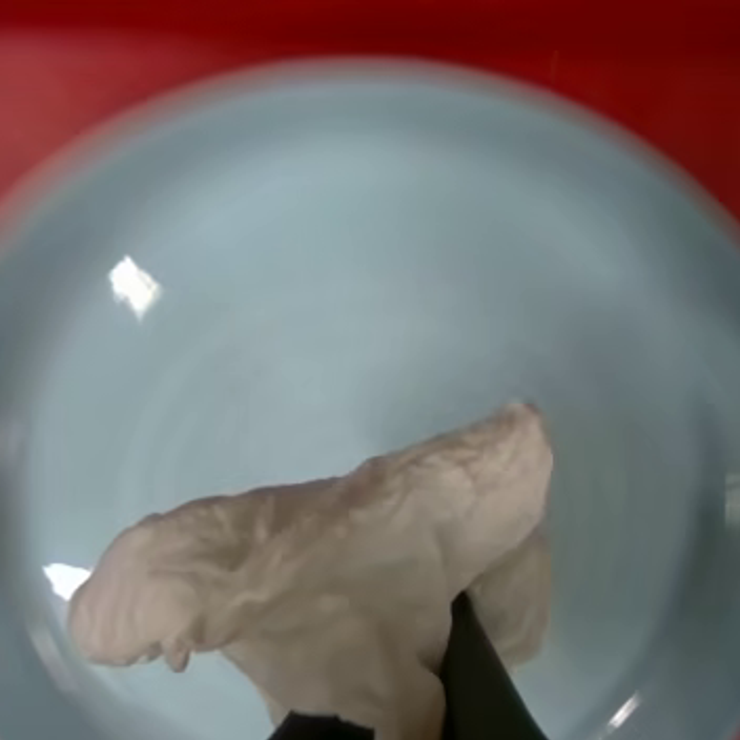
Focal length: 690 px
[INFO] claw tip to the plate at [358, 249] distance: 6.8 cm
